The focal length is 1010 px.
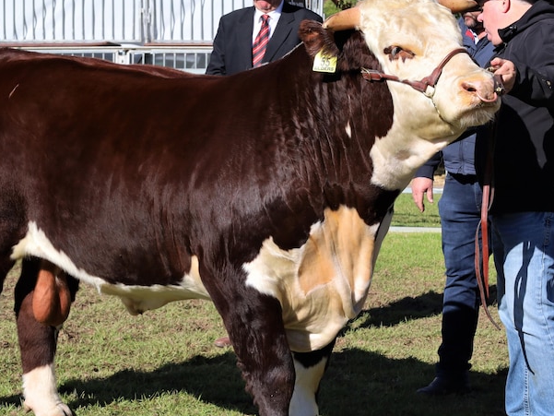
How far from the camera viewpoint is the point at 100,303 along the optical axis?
7426mm

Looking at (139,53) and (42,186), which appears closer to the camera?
(42,186)

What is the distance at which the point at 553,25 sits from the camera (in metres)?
3.95

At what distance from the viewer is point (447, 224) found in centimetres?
540

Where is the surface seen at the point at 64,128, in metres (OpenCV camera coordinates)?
(-0.89, -0.33, 4.28)

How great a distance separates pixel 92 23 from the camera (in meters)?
15.4

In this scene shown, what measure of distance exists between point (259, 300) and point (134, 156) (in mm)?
801

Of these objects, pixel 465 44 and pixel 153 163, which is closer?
pixel 153 163

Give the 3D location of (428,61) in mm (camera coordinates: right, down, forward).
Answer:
(506, -490, 3380)

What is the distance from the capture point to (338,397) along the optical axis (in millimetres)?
5134

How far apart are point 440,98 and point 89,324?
13.3ft

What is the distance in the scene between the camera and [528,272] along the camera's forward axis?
412 cm

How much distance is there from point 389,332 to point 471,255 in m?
1.38

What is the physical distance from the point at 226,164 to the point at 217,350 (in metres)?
2.61

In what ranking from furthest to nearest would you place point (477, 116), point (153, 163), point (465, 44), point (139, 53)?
point (139, 53) → point (465, 44) → point (153, 163) → point (477, 116)

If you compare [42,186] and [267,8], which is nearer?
[42,186]

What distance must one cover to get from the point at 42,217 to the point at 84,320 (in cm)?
264

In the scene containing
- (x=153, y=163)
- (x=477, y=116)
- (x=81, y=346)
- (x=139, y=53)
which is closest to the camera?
(x=477, y=116)

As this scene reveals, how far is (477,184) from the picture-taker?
5.05 metres

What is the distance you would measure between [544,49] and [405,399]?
80.5 inches

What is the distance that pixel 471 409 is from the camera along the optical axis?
497 cm

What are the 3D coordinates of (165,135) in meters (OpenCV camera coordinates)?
(-0.44, -0.28, 3.97)

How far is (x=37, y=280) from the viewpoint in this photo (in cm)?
477
